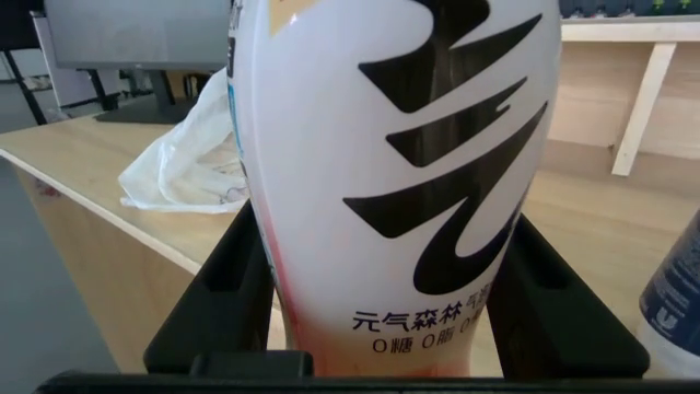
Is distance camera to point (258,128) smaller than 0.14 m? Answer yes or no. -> yes
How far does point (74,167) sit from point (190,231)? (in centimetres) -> Roughly 35.8 cm in a straight line.
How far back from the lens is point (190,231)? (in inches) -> Around 15.5 in.
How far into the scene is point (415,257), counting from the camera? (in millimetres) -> It's roughly 70 mm from the lens.
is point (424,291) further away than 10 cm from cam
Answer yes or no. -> no
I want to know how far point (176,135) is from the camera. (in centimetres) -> The depth is 50.2 cm.
